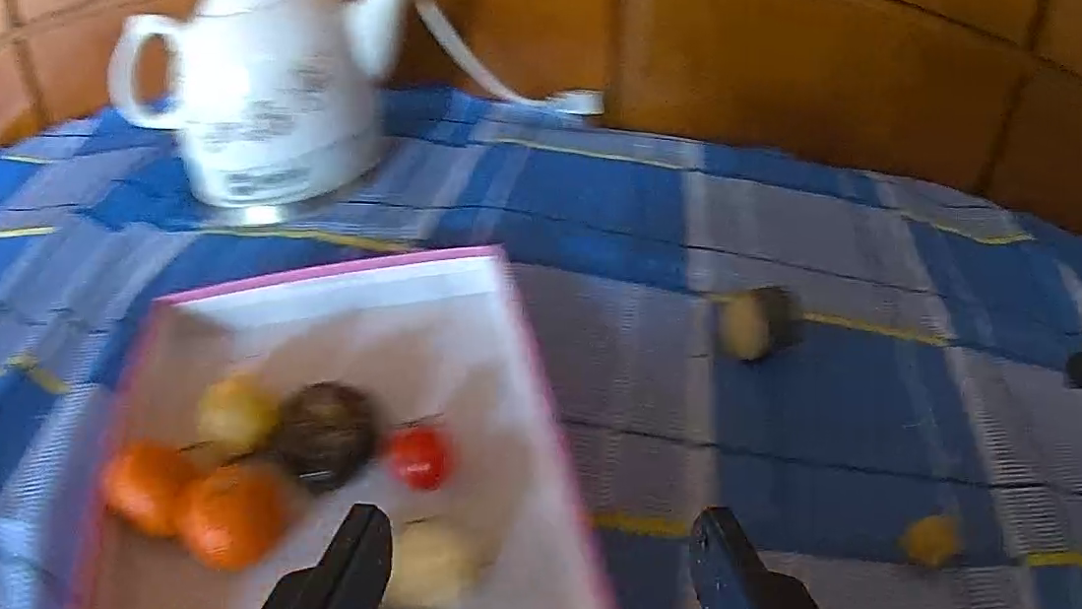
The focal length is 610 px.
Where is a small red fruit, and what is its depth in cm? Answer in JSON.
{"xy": [417, 456], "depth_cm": 22.7}
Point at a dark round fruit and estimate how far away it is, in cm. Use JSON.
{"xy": [328, 434], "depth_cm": 23.0}
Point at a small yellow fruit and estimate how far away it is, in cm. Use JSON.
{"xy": [931, 540], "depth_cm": 21.0}
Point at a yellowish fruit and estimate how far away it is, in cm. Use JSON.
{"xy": [235, 416], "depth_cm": 22.9}
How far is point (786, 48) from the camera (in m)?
0.445
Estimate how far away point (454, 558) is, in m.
0.192
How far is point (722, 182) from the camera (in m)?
0.441
